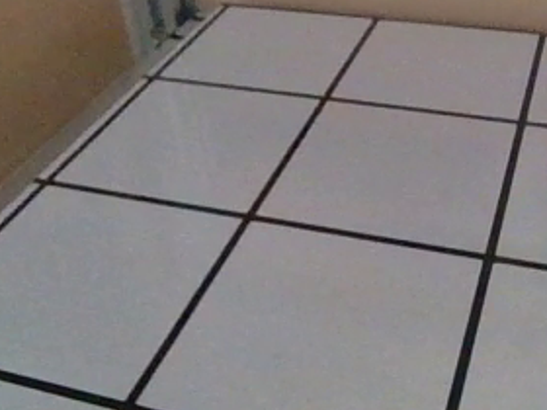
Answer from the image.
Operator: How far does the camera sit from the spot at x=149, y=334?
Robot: That's 28.0cm.
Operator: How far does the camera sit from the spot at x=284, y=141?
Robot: That's 37.2cm.
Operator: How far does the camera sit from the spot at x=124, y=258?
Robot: That's 31.5cm.
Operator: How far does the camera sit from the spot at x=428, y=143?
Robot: That's 35.8cm.
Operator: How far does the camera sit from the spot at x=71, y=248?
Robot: That's 32.3cm.
